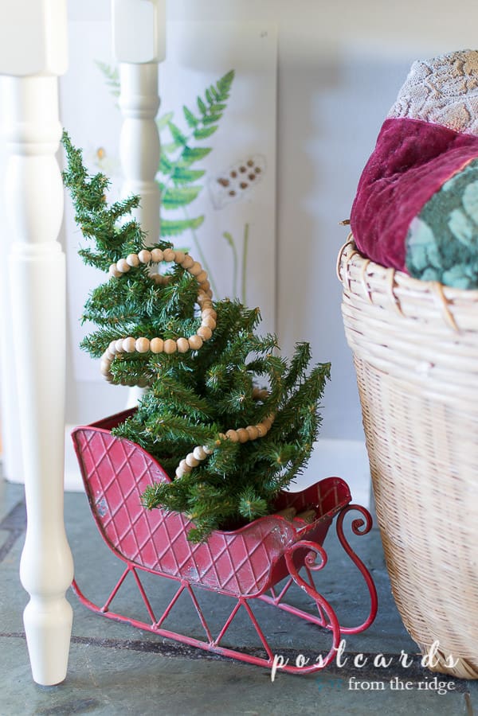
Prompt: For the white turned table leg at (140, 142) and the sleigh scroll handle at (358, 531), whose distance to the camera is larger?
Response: the white turned table leg

